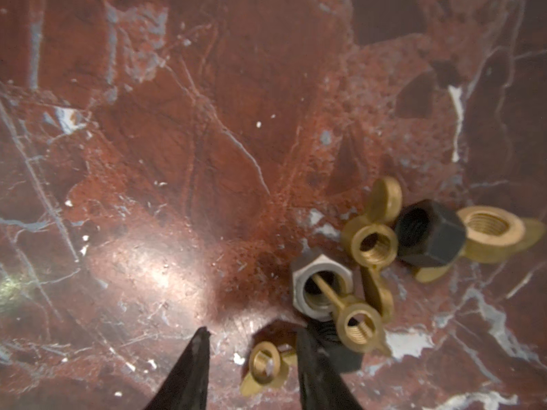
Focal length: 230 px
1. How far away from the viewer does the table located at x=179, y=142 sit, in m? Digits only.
0.091
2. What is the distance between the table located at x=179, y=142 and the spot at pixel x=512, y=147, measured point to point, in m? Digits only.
0.132
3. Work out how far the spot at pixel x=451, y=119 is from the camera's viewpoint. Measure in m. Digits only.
0.096
